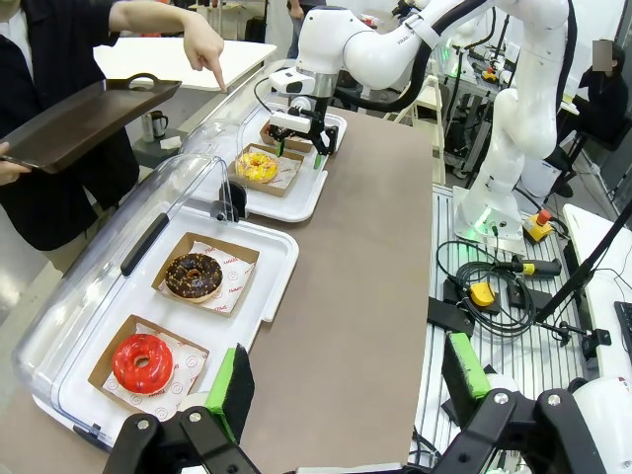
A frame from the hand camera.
Q1. need width of the yellow sprinkled donut located at <255, 167>
Measure in cm. Answer in JSON.
A1. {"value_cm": 8.9}

Q2. Between the yellow sprinkled donut located at <255, 167> and the red donut located at <143, 359>, which is further from where the shot was taken? Answer in JSON.
A2. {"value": "yellow sprinkled donut"}

Q3. Quick one: depth of the chocolate donut located at <194, 274> in cm? Answer in JSON.
A3. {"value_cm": 55.8}

